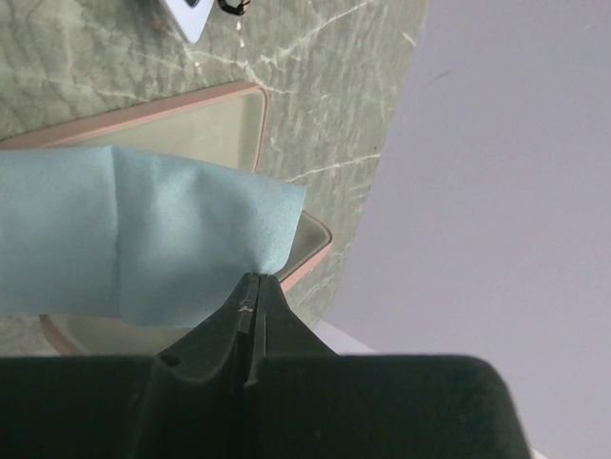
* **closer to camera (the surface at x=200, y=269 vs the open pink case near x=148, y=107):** surface at x=200, y=269
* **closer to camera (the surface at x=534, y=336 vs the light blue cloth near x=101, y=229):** light blue cloth near x=101, y=229
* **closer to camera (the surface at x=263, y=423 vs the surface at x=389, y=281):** surface at x=263, y=423
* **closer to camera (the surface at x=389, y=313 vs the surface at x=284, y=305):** surface at x=284, y=305
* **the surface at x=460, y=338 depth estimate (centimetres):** 66.7
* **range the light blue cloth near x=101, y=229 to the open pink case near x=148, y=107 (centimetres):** 6.7
